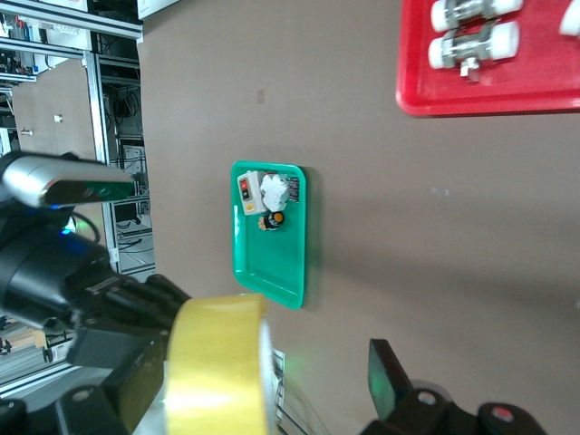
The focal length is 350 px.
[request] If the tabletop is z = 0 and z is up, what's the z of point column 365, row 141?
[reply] 0.0 cm
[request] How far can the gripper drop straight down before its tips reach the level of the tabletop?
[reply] 46.6 cm
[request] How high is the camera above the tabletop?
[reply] 56.2 cm
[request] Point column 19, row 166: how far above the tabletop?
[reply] 53.0 cm
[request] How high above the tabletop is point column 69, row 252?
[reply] 50.7 cm
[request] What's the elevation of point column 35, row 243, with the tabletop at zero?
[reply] 52.5 cm
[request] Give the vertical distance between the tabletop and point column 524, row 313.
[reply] 0.0 cm
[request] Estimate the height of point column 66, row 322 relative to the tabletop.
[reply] 51.7 cm
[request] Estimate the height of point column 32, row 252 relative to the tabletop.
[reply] 52.7 cm
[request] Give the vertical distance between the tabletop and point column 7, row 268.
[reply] 54.2 cm
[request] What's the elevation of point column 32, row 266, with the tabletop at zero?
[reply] 52.9 cm
